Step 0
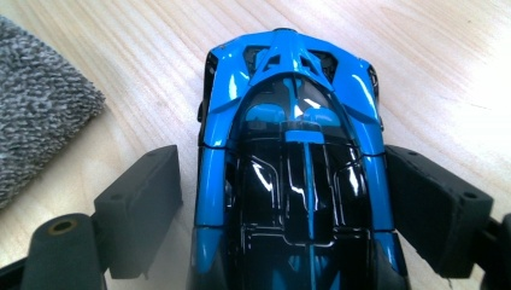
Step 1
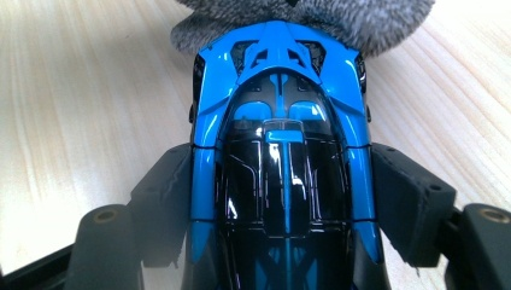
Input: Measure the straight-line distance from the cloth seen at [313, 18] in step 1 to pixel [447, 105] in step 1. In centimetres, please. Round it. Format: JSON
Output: {"result_cm": 12}
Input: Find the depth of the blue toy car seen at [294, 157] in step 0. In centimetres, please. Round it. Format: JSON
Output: {"result_cm": 7}
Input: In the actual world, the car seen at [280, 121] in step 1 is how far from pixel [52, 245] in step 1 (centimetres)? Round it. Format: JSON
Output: {"result_cm": 15}
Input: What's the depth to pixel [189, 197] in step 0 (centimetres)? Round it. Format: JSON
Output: {"result_cm": 10}
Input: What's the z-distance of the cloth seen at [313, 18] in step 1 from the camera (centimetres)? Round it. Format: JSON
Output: {"result_cm": 10}
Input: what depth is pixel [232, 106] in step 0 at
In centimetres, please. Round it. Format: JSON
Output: {"result_cm": 8}
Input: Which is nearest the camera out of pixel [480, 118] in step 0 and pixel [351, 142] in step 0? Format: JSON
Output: {"result": "pixel [351, 142] in step 0"}
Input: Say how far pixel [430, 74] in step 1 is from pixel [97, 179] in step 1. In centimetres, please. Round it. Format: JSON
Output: {"result_cm": 23}
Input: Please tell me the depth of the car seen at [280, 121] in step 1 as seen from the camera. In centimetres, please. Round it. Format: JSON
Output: {"result_cm": 8}
